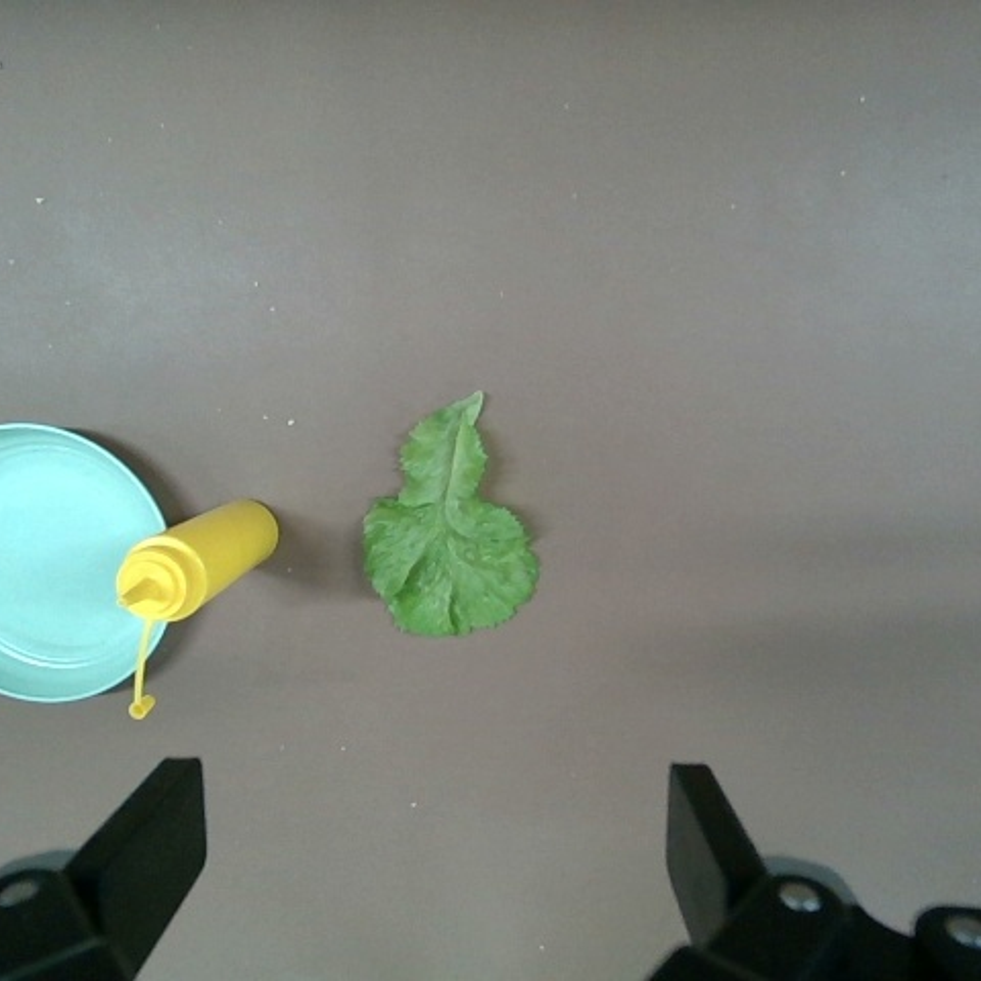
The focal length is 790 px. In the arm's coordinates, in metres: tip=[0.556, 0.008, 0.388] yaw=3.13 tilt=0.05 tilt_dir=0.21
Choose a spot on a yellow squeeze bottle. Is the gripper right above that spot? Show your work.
Yellow squeeze bottle: pixel (174, 571)
Going straight down, the gripper lands at: (501, 512)
Offset right in the image ≈ -0.165 m
Offset up in the image ≈ -0.009 m
Image right, in the arm's axes = (cos(yaw), sin(yaw)) = (cos(3.13), sin(3.13)) = (-1.000, 0.012)
Image up, in the arm's axes = (-sin(yaw), cos(yaw)) = (-0.012, -1.000)
Move = offset right × image right + offset up × image up = -0.165 × (-1.000, 0.012) + (-0.009) × (-0.012, -1.000) = (0.165, 0.007) m
New position = tip + move = (0.556, 0.008) + (0.165, 0.007) = (0.721, 0.015) m
Distance to move = √(0.165² + 0.007²) = 0.165 m
Lined up (within 0.02 m)? 0.165 ≥ 0.02, so no
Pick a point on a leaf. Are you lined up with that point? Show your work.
Leaf: pixel (452, 563)
Going straight down, the gripper lands at: (501, 512)
Offset right in the image ≈ -0.034 m
Offset up in the image ≈ -0.036 m
Image right, in the arm's axes = (cos(yaw), sin(yaw)) = (cos(3.13), sin(3.13)) = (-1.000, 0.012)
Image up, in the arm's axes = (-sin(yaw), cos(yaw)) = (-0.012, -1.000)
Move = offset right × image right + offset up × image up = -0.034 × (-1.000, 0.012) + (-0.036) × (-0.012, -1.000) = (0.034, 0.036) m
New position = tip + move = (0.556, 0.008) + (0.034, 0.036) = (0.590, 0.044) m
Distance to move = √(0.034² + 0.036²) = 0.050 m
Lined up (within 0.02 m)? 0.050 ≥ 0.02, so no
